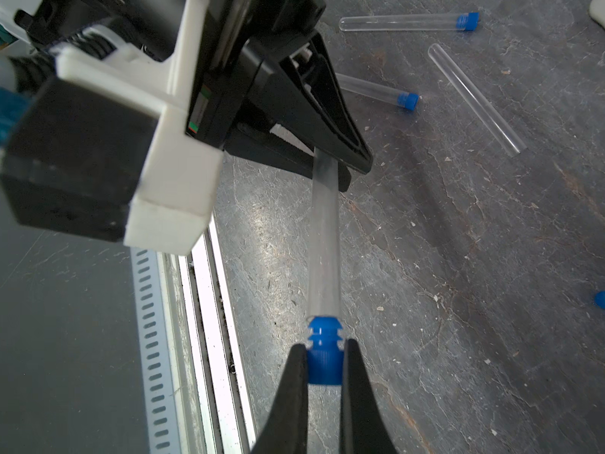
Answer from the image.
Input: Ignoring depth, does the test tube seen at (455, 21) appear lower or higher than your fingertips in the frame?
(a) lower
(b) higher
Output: b
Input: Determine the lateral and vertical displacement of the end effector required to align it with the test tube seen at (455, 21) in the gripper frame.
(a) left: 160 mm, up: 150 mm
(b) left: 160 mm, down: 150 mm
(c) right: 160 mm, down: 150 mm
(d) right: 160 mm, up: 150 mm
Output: d
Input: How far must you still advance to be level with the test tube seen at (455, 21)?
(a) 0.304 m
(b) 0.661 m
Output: a
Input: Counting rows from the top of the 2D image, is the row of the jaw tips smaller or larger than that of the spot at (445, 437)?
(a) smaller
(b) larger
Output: a
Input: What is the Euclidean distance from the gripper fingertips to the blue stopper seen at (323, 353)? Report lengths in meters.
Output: 0.011 m.
